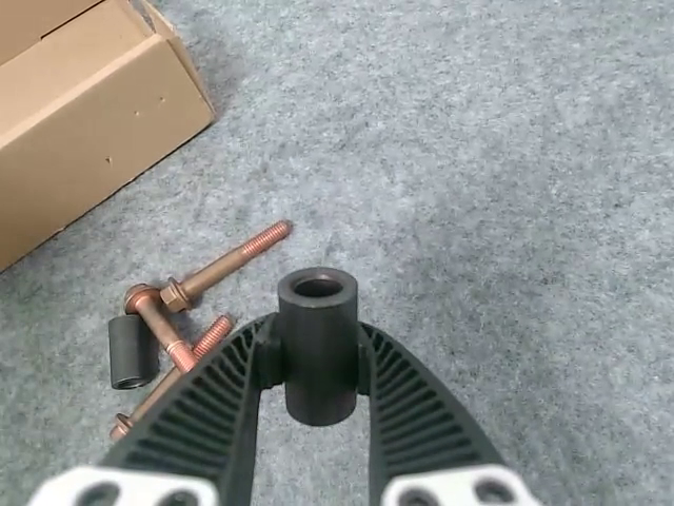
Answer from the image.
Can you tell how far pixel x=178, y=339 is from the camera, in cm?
23.3 cm
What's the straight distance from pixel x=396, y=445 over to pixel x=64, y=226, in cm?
27.8 cm
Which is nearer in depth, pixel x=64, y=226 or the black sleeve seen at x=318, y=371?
the black sleeve seen at x=318, y=371
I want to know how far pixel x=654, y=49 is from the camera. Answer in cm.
27.6 cm
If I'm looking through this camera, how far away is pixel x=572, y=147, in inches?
10.2 in
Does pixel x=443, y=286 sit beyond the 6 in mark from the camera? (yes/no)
yes
